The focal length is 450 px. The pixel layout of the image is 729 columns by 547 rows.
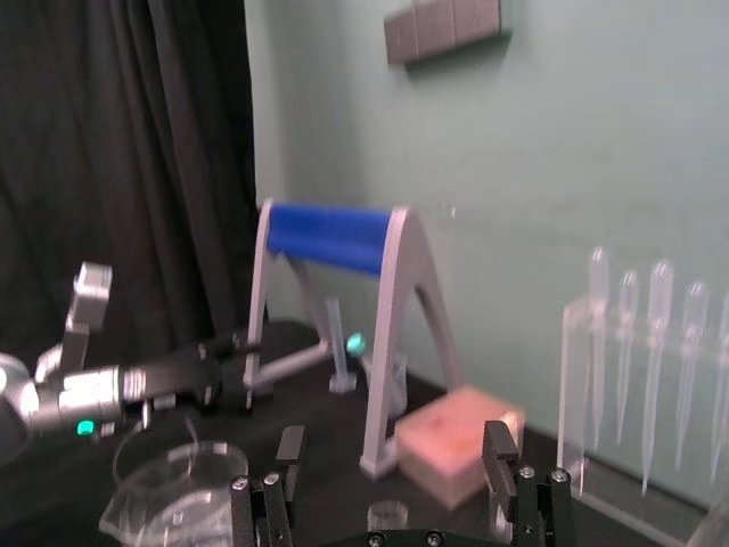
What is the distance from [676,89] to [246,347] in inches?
24.45

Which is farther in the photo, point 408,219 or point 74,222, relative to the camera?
point 74,222

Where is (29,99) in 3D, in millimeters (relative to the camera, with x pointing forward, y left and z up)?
(1026, 784, 418)

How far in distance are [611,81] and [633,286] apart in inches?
15.66

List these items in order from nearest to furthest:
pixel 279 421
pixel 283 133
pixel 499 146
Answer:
pixel 279 421, pixel 499 146, pixel 283 133

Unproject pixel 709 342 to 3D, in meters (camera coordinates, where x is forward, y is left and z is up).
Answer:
(0.331, -0.254, -0.046)

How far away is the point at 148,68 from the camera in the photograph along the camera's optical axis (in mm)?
967

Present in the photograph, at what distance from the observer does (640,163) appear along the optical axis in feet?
1.998

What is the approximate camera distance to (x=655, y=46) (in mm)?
563

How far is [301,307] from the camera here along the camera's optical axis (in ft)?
4.995

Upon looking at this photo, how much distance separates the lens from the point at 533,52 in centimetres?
68.4

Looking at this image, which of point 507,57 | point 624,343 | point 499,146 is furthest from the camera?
point 499,146

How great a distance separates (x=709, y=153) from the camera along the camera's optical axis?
54.4 centimetres

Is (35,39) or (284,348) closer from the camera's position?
(284,348)

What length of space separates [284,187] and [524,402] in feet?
3.099

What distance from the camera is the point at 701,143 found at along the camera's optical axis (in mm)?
549

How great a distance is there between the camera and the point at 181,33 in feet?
2.977

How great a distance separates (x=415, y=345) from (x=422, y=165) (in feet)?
1.397

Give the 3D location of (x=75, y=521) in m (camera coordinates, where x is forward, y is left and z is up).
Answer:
(0.457, 0.301, -0.247)

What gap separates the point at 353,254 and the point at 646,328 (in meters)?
0.292

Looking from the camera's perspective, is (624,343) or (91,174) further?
(91,174)

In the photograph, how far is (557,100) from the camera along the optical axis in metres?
0.675

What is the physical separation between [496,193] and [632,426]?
0.435m
